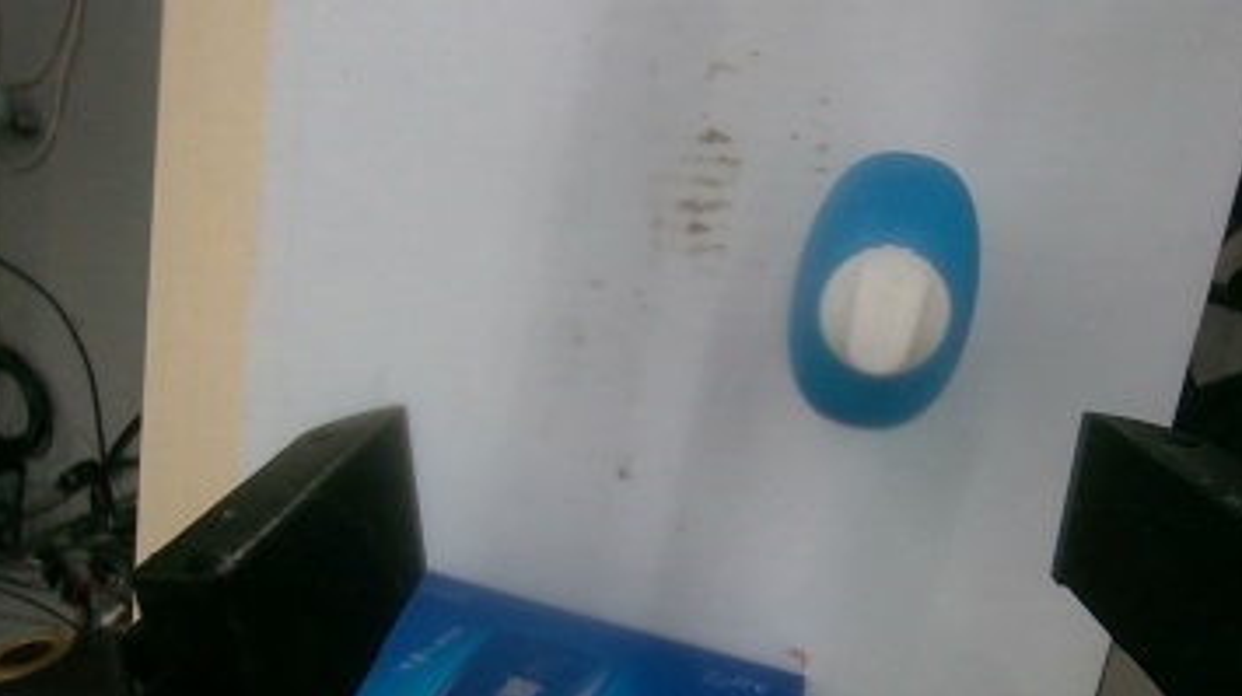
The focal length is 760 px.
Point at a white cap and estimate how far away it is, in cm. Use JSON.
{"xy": [886, 302], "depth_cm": 19.0}
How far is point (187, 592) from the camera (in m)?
0.063
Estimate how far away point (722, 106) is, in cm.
38.0
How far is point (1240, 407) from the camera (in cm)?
48.1
